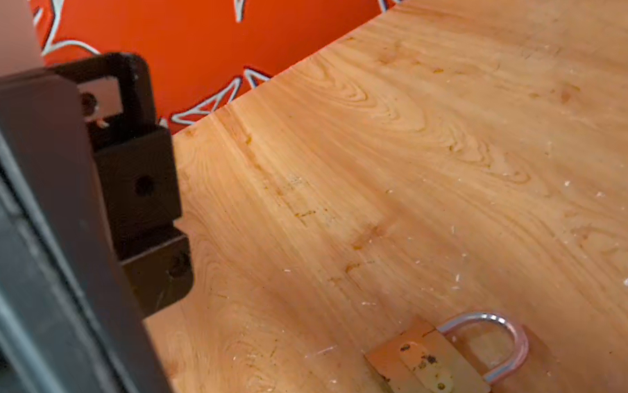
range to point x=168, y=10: 58.0 cm
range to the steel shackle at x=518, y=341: 27.9 cm
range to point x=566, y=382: 26.2 cm
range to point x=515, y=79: 46.2 cm
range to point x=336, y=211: 39.7 cm
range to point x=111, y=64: 11.9 cm
